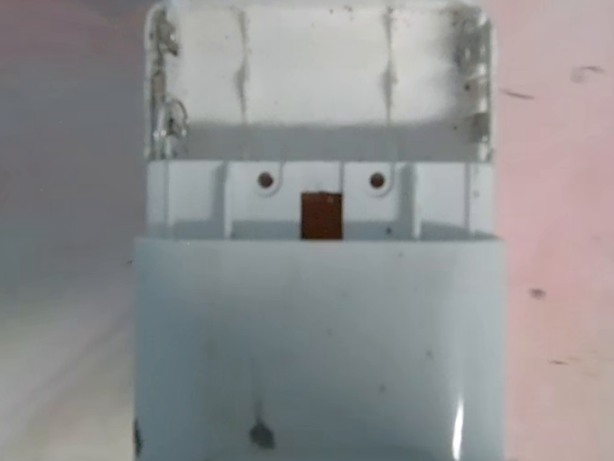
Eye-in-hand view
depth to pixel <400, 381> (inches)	3.4
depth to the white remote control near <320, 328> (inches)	3.3
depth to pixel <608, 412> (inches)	7.7
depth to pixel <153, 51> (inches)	3.5
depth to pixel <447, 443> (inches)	3.4
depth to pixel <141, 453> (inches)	3.5
